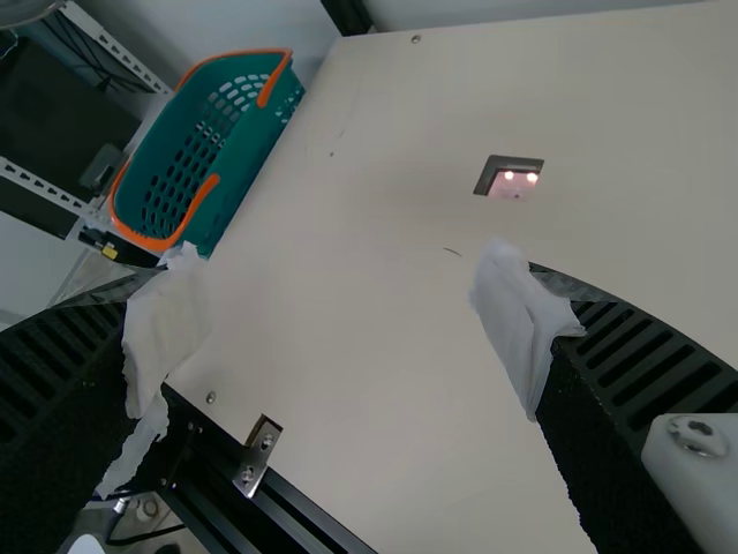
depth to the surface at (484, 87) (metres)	0.54
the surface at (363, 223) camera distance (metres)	0.55
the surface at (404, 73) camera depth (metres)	0.62
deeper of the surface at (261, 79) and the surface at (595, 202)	surface at (261, 79)
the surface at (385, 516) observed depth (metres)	0.40
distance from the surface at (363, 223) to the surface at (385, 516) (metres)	0.31
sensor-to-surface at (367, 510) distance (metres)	0.41
